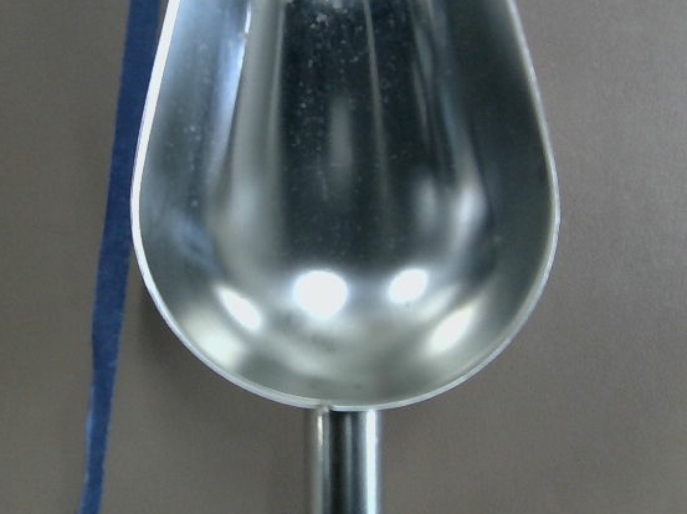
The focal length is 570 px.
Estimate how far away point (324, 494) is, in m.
0.123
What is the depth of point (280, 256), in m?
0.152
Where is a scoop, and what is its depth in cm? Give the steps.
Position in the image: (345, 186)
Edge pixels: (134, 243), (554, 243)
Size in pixels = 554 - 134 = 420 px
True size ≈ 10.9 cm
Depth = focal length × true size / size in pixels = 570 × 10.9 / 420 = 14.8 cm
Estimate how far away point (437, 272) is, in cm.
15.2
